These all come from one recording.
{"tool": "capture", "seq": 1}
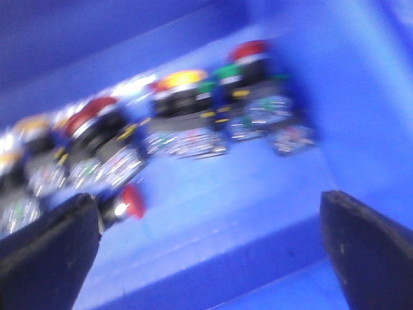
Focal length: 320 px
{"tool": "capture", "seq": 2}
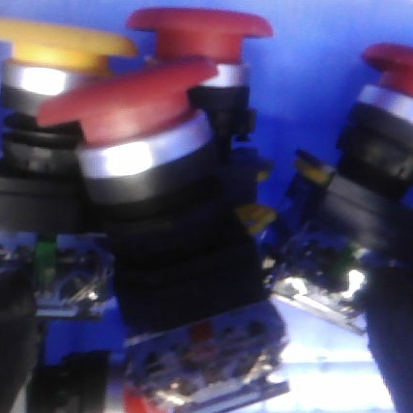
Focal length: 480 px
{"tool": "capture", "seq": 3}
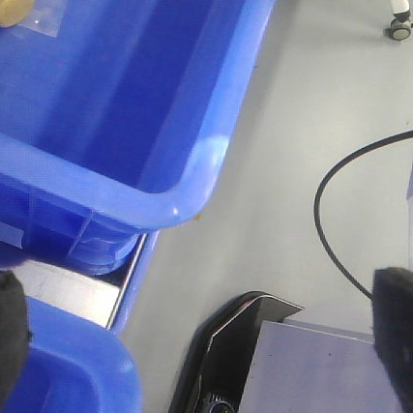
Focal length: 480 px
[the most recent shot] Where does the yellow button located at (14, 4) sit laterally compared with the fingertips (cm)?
left: 13
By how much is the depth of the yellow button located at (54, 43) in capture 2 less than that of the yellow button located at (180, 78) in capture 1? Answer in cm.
18
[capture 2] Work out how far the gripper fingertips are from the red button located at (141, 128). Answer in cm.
5
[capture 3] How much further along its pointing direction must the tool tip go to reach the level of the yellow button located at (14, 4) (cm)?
28
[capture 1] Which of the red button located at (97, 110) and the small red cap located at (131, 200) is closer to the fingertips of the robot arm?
small red cap
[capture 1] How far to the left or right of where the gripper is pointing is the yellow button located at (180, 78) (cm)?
left: 2
